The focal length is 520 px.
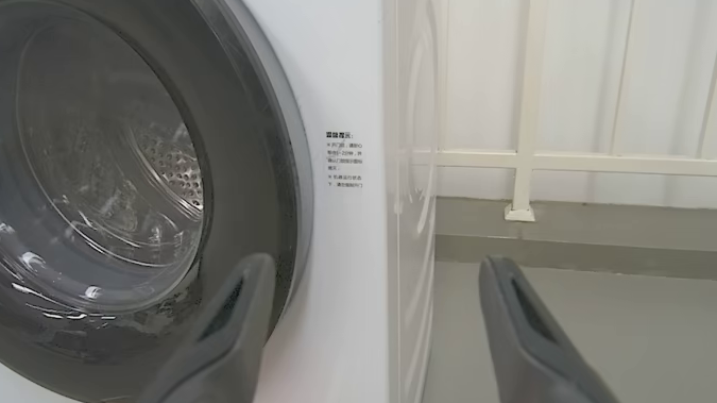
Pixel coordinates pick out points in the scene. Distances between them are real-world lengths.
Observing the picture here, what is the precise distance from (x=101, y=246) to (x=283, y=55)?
0.336m

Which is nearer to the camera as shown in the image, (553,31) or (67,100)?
(67,100)

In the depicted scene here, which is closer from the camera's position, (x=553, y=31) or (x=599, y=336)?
(x=599, y=336)

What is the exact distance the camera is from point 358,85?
0.410 metres

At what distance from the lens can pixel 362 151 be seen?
1.399 ft

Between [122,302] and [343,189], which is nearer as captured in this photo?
[343,189]

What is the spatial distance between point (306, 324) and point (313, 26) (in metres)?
0.270

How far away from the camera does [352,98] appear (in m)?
0.414

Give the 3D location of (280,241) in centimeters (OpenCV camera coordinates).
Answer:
(-6.4, 3.3, 42.1)

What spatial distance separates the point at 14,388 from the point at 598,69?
1366 mm

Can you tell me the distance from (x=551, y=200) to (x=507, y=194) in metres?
0.133

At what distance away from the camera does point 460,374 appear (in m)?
0.908

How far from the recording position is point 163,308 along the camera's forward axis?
1.701 feet

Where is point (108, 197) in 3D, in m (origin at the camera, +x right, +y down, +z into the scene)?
(-0.276, -0.004, 0.571)

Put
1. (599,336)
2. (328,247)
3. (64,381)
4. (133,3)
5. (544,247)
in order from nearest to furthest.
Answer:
(133,3) < (328,247) < (64,381) < (599,336) < (544,247)

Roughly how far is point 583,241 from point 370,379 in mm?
919

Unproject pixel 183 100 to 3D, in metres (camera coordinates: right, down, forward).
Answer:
(-0.139, -0.079, 0.413)

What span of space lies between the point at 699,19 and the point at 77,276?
1.398m

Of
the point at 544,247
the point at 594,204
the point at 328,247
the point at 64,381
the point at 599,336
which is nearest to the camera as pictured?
the point at 328,247

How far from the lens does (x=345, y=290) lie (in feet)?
1.555

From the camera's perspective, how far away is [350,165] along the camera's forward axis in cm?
43.3

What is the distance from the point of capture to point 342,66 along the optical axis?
0.407 metres

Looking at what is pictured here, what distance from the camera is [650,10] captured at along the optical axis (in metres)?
1.254
